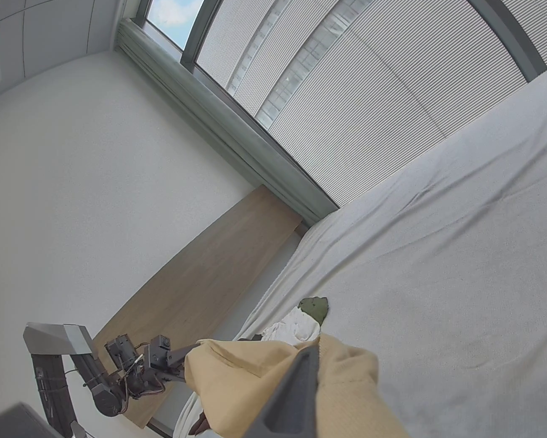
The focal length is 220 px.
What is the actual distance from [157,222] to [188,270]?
33.2 cm

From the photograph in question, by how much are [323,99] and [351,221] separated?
72.9cm

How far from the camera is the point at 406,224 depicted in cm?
51.2

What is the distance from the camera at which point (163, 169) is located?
1.339 metres

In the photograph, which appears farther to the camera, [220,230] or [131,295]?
[220,230]

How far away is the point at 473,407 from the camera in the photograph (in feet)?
0.363

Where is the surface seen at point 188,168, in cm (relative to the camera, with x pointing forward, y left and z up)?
(143.4, 56.7, 33.1)

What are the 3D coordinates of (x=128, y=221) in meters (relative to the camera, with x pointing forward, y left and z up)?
(1.092, 0.780, -0.003)

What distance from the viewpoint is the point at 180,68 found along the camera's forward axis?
136.0 centimetres

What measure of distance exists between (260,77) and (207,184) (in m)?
0.768

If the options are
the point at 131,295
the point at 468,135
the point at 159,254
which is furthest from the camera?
the point at 159,254

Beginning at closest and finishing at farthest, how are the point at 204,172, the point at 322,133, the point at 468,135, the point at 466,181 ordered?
the point at 466,181 → the point at 468,135 → the point at 322,133 → the point at 204,172

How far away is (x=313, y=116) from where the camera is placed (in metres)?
1.232

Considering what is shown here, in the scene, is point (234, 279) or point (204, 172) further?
point (204, 172)

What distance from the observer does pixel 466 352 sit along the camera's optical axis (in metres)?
0.165

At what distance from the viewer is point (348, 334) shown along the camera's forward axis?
0.388 m

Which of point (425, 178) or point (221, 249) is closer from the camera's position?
point (425, 178)

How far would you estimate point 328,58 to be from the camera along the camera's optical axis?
100.1 cm

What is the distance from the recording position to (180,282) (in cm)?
103.1

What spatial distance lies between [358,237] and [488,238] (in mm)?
476

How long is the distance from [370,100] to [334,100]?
20.5cm

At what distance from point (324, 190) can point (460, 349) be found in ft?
4.347

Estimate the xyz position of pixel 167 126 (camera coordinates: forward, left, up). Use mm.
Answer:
(1498, 786, 662)
